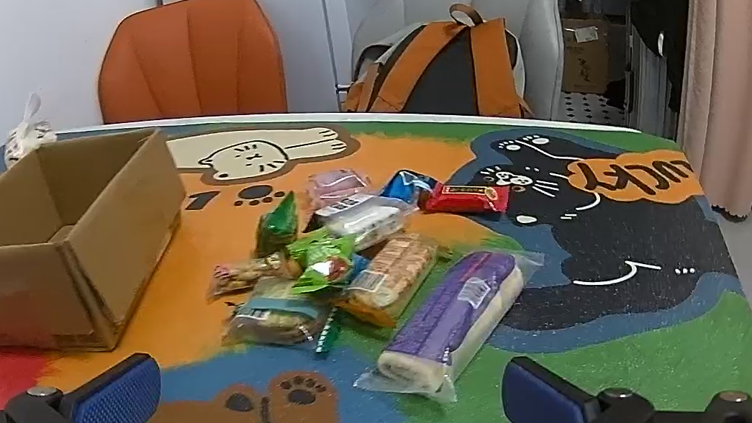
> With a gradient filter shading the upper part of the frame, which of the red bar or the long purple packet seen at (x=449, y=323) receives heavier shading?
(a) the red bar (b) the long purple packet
(a) the red bar
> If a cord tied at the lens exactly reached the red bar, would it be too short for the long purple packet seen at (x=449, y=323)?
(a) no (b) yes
(a) no
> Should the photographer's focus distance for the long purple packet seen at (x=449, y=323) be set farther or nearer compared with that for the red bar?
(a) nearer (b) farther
(a) nearer
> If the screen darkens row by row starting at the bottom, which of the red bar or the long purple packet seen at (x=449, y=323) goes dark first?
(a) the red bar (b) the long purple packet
(b) the long purple packet
